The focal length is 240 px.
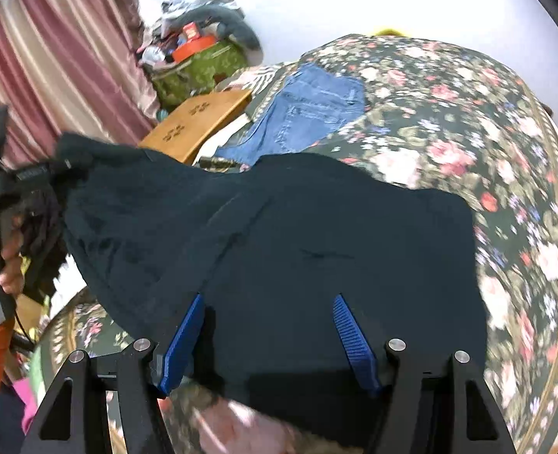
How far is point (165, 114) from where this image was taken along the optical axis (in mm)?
1515

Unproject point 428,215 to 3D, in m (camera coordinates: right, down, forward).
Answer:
(0.113, -0.010, 0.155)

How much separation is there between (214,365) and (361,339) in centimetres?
7.7

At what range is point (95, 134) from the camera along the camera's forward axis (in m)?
1.120

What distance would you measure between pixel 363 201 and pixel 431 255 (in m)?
0.065

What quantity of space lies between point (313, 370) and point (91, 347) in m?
0.168

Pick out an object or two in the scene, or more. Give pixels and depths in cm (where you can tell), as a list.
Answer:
- pants [313,253]: 14.9 cm
- bedspread [468,137]
- wooden board [197,117]: 67.4 cm
- bag [201,71]: 118.6 cm

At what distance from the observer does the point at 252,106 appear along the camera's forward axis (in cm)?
52.8

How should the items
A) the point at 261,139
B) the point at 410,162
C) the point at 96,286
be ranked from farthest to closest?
the point at 261,139
the point at 410,162
the point at 96,286

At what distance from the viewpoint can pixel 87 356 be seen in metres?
0.055

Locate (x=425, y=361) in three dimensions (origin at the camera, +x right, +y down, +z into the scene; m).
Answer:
(0.053, 0.046, 0.063)

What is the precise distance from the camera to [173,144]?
0.613 meters

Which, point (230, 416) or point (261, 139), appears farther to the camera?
point (261, 139)

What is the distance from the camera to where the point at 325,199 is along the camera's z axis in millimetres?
179

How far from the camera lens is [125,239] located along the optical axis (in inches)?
6.44

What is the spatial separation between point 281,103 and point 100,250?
1.496ft

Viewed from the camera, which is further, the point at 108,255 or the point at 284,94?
the point at 284,94

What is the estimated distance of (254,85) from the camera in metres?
0.791
